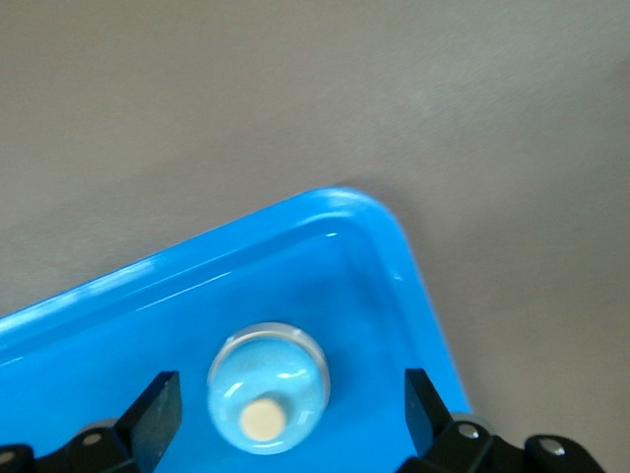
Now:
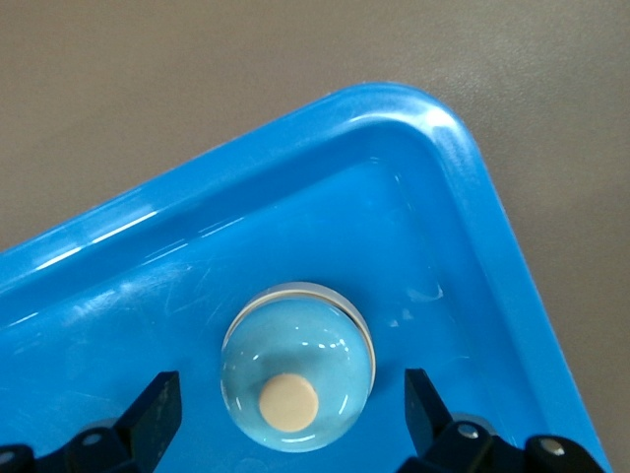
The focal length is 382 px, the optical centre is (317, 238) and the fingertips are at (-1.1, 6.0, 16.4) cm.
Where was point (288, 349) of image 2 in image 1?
[263, 379]
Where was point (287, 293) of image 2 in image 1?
[261, 333]
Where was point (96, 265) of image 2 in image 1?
[105, 312]
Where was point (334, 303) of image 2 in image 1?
[296, 340]
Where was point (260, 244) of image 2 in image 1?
[239, 293]
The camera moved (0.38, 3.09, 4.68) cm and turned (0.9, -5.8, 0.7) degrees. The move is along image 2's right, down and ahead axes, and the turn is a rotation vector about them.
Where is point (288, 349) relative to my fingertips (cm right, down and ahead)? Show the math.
In image 1: (263, 379)
Lens distortion: small
Without the rotation = (263, 379) rotated by (-0.9, 5.8, -0.7) degrees = (304, 385)
Disparity in y = 385 - 349 = 36 px
Pixels from centre = 385 - 238 = 147 px
Depth = (focal length * move down - pixels from centre * move ahead) / disparity = (382 * 3.09 - 147 * 4.68) / 36 = (1180.38 - 687.96) / 36 = 492.42 / 36 = 13.7 cm
Right of the camera = (x - centre x) * depth / focal length = (288 - 317) * 13.7 / 382 = -1.0 cm
Down from the camera = (y - centre y) * depth / focal length = (349 - 238) * 13.7 / 382 = 4.0 cm
From the fingertips = (right, down, depth) - fingertips = (-1.0, 4.0, 13.7) - (-1.1, 6.0, 16.4) = (0.1, -2.0, -2.7) cm
Would closing now pinch that exact spot? no
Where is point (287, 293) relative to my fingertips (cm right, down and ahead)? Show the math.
In image 1: (261, 333)
Lens distortion: small
Without the rotation = (261, 333) rotated by (-0.9, 5.8, -0.7) degrees = (301, 339)
Disparity in y = 339 - 293 = 46 px
Pixels from centre = 339 - 238 = 101 px
Depth = (focal length * move down - pixels from centre * move ahead) / disparity = (382 * 3.09 - 101 * 4.68) / 46 = (1180.38 - 472.68) / 46 = 707.7 / 46 = 15.4 cm
Right of the camera = (x - centre x) * depth / focal length = (287 - 317) * 15.4 / 382 = -1.2 cm
Down from the camera = (y - centre y) * depth / focal length = (293 - 238) * 15.4 / 382 = 2.2 cm
From the fingertips = (right, down, depth) - fingertips = (-1.2, 2.2, 15.4) - (-1.1, 6.0, 16.4) = (-0.1, -3.8, -1.0) cm
Would closing now pinch that exact spot? no
